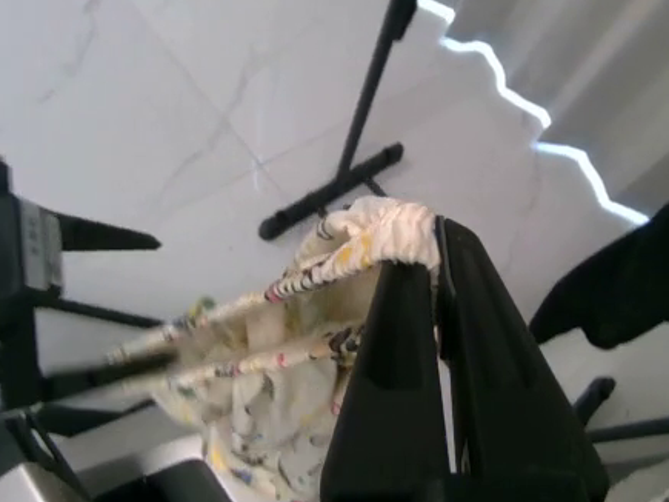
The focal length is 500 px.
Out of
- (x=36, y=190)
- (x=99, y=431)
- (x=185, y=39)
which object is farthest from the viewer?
(x=185, y=39)

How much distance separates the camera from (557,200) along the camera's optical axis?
47.61 inches

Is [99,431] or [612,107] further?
[612,107]

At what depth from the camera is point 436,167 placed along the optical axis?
3.948 feet

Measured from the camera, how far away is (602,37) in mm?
1055

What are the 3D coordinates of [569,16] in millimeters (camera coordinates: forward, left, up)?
(1088, -545, 544)

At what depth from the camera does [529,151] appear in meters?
1.255

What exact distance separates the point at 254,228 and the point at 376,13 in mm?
731

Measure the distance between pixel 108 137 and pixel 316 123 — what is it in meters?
0.443

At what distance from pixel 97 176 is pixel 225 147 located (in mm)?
258

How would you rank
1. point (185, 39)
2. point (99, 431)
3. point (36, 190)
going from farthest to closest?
point (185, 39)
point (36, 190)
point (99, 431)

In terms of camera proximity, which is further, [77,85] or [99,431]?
[77,85]

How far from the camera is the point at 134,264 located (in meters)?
0.988

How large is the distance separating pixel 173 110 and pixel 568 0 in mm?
925

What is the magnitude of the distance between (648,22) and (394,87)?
1.945ft

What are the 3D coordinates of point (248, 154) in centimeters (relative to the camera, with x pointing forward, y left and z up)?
(112.8, 18.6, 21.3)

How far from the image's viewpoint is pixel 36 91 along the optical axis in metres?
1.085

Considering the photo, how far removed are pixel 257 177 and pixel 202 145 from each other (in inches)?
5.45

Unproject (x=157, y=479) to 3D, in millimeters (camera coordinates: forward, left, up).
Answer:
(633, 214, -280)

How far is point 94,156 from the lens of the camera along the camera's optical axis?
105.6cm

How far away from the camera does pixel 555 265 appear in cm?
114.4

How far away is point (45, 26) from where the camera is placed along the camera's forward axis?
3.767ft
